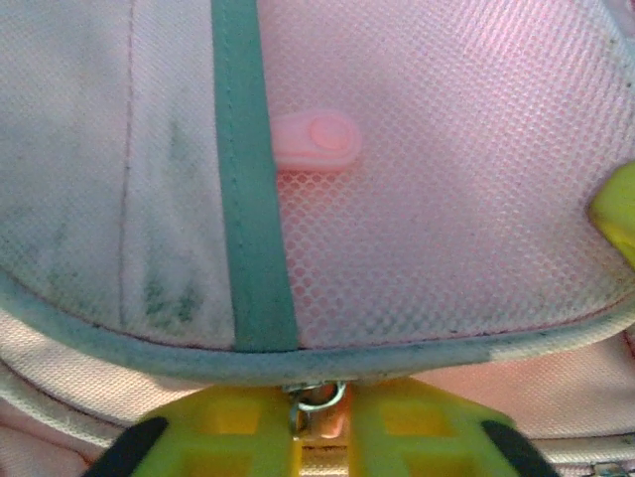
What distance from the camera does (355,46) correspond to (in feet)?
0.306

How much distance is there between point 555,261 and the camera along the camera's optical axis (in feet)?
0.254

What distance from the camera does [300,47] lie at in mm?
92

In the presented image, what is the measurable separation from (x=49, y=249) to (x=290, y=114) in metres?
0.055

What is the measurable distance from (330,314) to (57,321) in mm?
47

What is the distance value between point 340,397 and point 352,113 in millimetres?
59

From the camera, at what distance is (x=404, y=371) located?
0.066 metres

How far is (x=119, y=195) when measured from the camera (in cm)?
7.7

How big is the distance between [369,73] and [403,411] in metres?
0.073

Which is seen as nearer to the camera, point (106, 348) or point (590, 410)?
point (106, 348)

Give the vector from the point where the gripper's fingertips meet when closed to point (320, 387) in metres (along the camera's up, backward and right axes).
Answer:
(0.007, 0.023, -0.001)

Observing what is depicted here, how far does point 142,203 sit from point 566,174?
0.296 feet

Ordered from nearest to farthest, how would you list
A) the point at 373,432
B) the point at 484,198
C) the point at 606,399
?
the point at 373,432, the point at 484,198, the point at 606,399

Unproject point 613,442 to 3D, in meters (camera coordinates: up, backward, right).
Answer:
(-0.059, -0.110, 0.085)

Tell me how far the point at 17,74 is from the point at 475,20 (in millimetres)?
108

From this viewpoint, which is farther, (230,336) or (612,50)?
(612,50)

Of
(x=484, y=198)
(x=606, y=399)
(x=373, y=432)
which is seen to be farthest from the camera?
(x=606, y=399)

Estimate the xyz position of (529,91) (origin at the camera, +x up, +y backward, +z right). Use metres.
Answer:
(0.035, -0.092, 0.051)

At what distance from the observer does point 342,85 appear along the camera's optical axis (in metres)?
0.089

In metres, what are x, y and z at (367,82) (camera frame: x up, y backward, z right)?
(0.036, -0.090, 0.012)

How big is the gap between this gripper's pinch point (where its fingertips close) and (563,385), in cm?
6.9

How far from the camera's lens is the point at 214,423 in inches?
2.55

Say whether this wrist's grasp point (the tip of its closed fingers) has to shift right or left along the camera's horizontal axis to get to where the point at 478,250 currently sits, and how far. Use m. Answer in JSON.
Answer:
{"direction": "right", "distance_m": 0.031}

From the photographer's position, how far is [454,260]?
0.075 meters

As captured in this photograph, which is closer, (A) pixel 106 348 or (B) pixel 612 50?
(A) pixel 106 348

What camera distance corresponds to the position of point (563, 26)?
0.320ft
